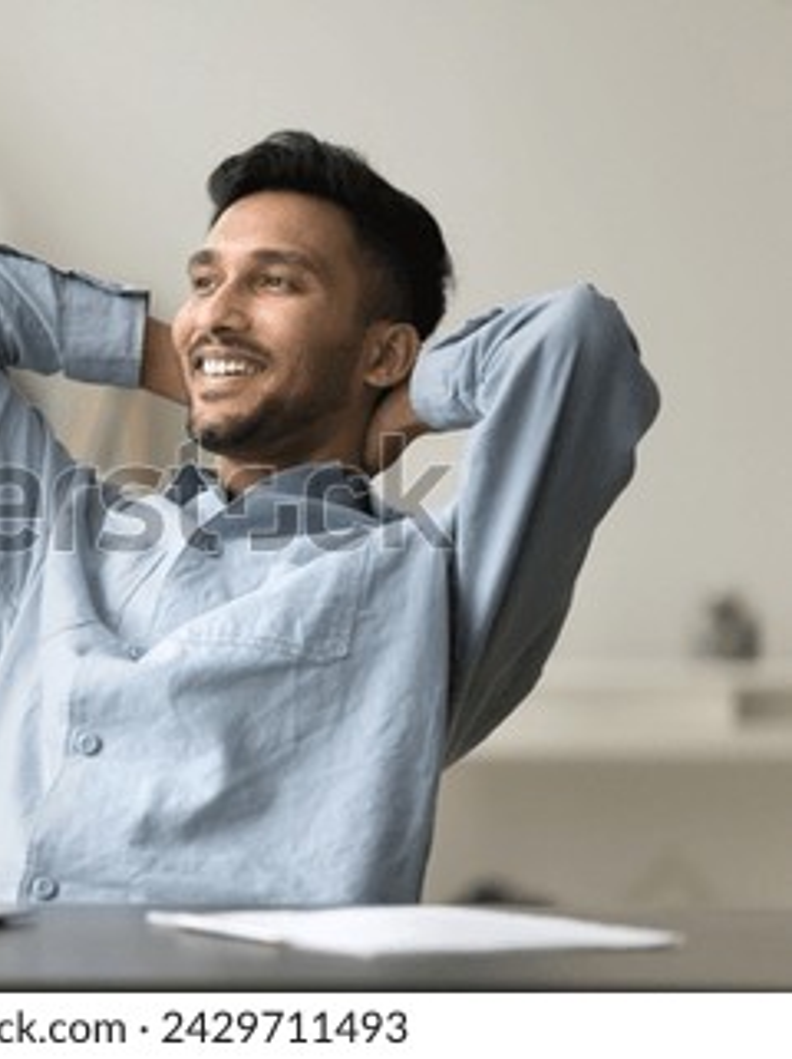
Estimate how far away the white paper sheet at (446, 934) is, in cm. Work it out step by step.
Endpoints: (177, 931), (679, 934)
Actual size ≈ 30.4 cm
Size in pixels = √((679 − 177)² + (934 − 931)²) = 502 px
Focal length ≈ 6200 px
Distance = focal length × actual size / size in pixels = 6200 × 30.4 / 502 = 375.5 cm
